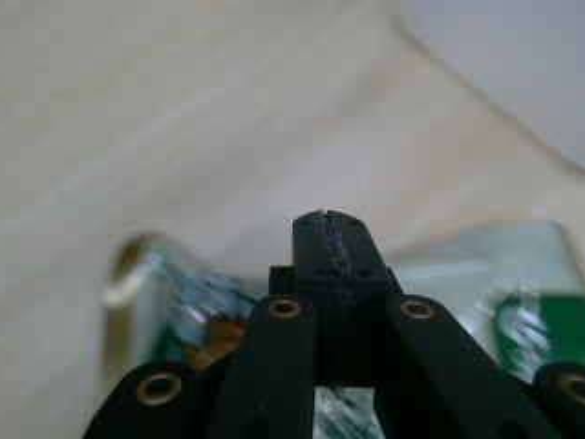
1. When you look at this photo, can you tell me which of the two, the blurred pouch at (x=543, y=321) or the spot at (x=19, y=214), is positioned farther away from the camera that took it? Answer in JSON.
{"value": "spot at (x=19, y=214)"}
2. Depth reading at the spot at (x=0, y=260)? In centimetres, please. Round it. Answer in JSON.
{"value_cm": 16}
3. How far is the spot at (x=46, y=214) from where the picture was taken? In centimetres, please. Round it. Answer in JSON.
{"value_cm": 16}
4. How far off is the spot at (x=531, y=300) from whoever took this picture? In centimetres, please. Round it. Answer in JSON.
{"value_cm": 14}
